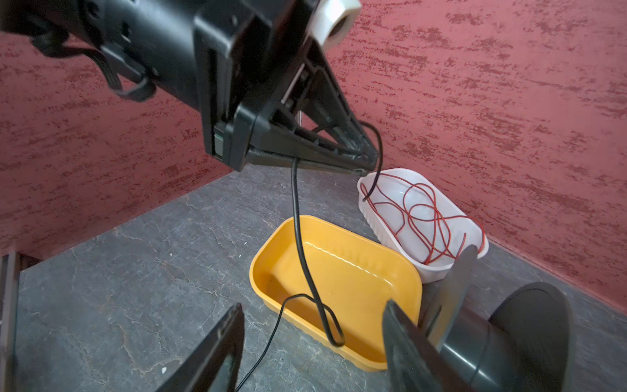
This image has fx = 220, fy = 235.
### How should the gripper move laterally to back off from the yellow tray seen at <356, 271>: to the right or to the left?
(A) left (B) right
A

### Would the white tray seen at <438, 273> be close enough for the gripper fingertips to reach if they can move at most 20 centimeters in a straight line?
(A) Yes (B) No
B

